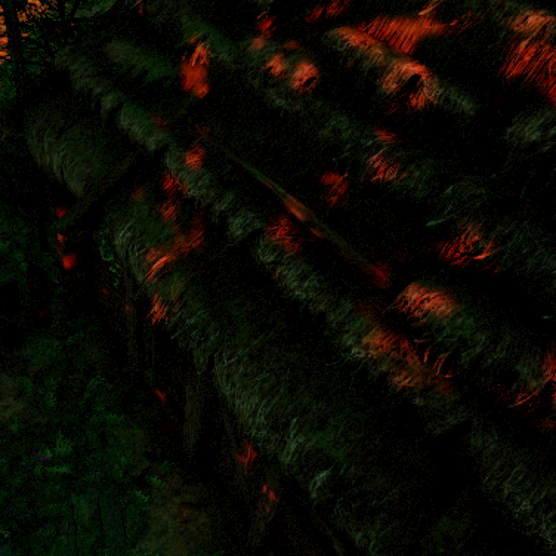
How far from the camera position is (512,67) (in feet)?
10.7

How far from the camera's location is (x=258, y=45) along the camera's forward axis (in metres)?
4.38

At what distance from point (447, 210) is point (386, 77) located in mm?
1356

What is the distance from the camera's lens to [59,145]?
537 cm

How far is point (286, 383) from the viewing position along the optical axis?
11.7 feet

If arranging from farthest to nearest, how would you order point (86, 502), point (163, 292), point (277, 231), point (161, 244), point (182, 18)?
1. point (86, 502)
2. point (182, 18)
3. point (161, 244)
4. point (163, 292)
5. point (277, 231)

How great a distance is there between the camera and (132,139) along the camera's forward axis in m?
4.76

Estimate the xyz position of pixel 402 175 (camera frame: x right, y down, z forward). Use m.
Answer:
(0.94, -0.77, 3.36)

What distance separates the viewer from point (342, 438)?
3.29 m

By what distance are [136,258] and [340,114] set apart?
89.4 inches

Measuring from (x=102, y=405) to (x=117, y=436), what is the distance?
500 millimetres

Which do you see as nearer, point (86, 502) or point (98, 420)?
point (86, 502)

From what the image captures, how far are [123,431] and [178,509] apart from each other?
4.54 ft

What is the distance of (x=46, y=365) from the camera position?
7575 mm

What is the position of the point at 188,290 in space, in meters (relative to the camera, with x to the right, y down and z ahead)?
(-0.71, 0.08, 4.06)

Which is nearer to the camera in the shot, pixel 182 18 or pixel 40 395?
pixel 182 18

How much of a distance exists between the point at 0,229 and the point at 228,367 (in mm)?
7375

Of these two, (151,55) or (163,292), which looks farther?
(151,55)

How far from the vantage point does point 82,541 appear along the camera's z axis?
6099mm

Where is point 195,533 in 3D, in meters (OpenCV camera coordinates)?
(-0.93, 3.01, 6.19)

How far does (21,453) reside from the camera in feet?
21.7

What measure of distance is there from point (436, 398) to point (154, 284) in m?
2.64

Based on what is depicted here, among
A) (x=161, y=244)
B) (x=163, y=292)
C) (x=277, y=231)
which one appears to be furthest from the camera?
(x=161, y=244)
